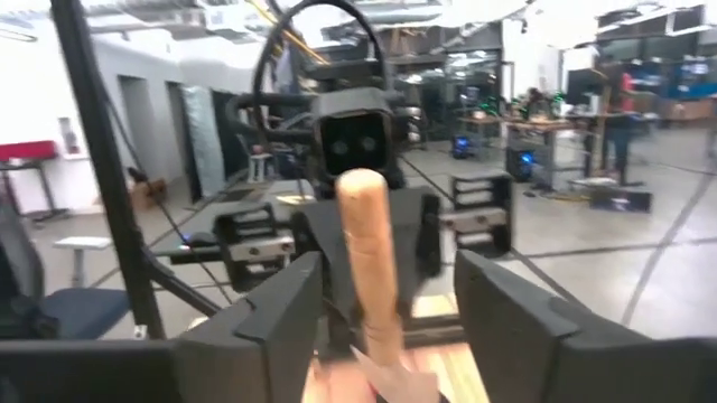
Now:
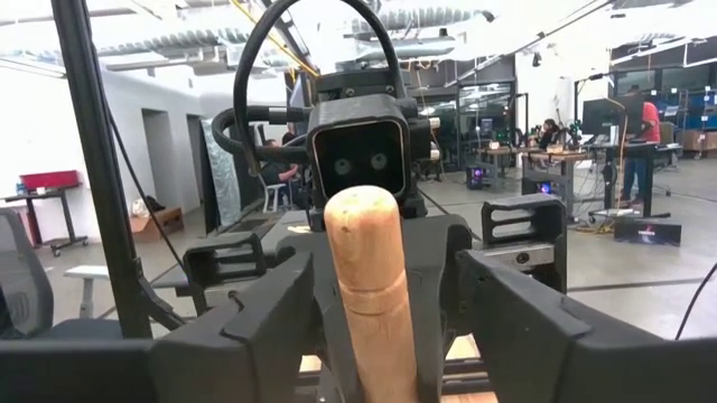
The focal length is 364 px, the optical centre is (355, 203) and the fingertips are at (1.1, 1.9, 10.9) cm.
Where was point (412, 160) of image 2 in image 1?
[395, 143]
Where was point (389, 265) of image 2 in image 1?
[381, 221]
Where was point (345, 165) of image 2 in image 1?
[342, 146]
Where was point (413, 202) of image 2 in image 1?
[396, 177]
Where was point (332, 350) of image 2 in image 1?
[335, 287]
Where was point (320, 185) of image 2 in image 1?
[322, 163]
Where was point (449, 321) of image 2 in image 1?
[422, 266]
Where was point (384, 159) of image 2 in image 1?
[373, 142]
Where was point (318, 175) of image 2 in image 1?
[320, 155]
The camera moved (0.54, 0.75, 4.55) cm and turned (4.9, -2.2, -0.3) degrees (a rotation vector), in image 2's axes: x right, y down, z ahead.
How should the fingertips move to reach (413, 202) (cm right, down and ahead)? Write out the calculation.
In image 1: (396, 177)
Lens distortion: small, but there's too little parallax to triangulate reliably
Estimated depth ≈ 19.1 cm
Right of the camera = (x - centre x) × depth / focal length = (413 - 355) × 19.1 / 364 = 3.0 cm
Down from the camera = (y - centre y) × depth / focal length = (202 - 203) × 19.1 / 364 = -0.1 cm
From the fingertips = (right, down, depth) - fingertips = (3.0, -0.1, 19.1) - (1.1, 1.9, 10.9) = (1.9, -2.0, 8.2) cm
If I closed now, would that point be between the fingertips? no
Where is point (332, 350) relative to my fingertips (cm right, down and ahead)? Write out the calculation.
In image 1: (335, 287)
Lens distortion: small, but there's too little parallax to triangulate reliably
Estimated depth ≈ 11.4 cm
Right of the camera = (x - centre x) × depth / focal length = (332 - 355) × 11.4 / 364 = -0.7 cm
Down from the camera = (y - centre y) × depth / focal length = (350 - 203) × 11.4 / 364 = 4.6 cm
From the fingertips = (right, down, depth) - fingertips = (-0.7, 4.6, 11.4) - (1.1, 1.9, 10.9) = (-1.8, 2.7, 0.5) cm
If I closed now, would that point be between the fingertips? no
